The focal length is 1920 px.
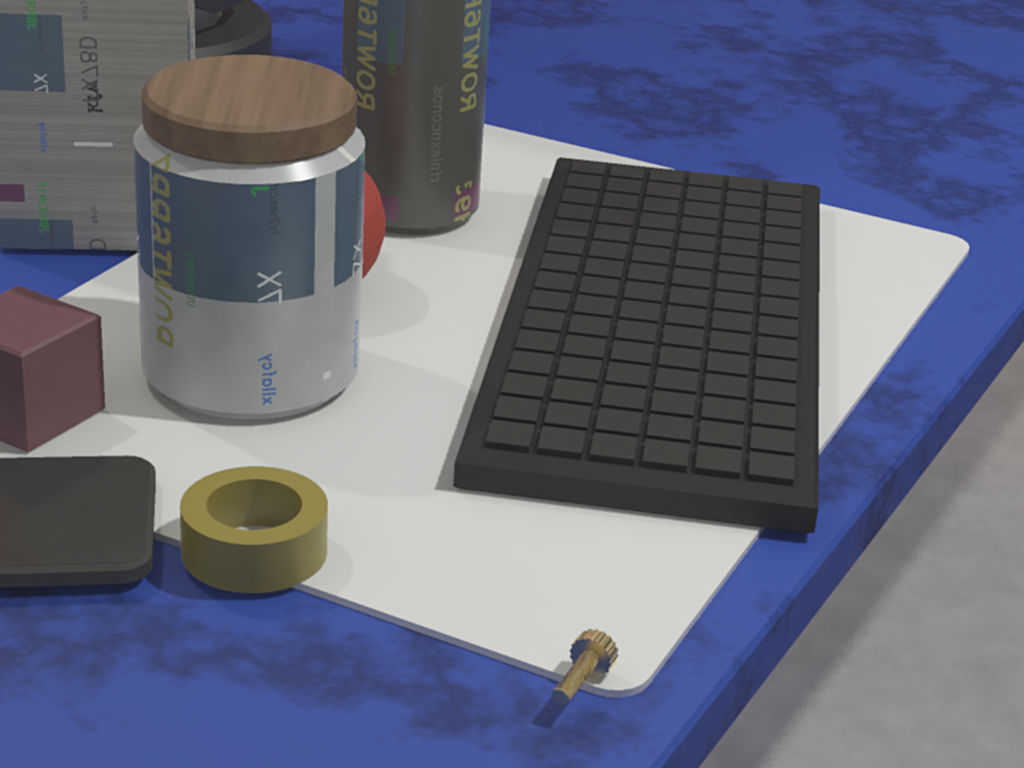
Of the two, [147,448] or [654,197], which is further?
[654,197]

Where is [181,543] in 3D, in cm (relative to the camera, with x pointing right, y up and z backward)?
(-11.0, -5.3, -64.3)

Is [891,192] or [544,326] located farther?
[891,192]

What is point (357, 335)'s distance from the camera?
0.747m

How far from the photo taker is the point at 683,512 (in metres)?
0.685

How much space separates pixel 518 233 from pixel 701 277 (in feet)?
0.357

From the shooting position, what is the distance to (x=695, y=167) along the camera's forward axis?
3.259 feet

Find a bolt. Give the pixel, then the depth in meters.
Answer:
[586, 662], 0.593 meters

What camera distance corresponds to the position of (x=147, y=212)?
70.3cm

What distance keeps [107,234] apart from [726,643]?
0.367 metres

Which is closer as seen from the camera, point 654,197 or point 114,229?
point 114,229

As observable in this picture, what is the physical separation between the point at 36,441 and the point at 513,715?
22.2cm

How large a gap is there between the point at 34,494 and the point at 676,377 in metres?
0.246

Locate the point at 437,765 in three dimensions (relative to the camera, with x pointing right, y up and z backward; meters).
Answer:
(-0.022, -0.112, -0.565)

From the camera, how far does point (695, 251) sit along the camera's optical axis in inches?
33.62

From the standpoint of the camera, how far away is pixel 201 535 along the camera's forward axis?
626mm

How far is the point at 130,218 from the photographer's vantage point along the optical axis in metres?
0.849

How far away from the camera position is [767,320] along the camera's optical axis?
31.28 inches
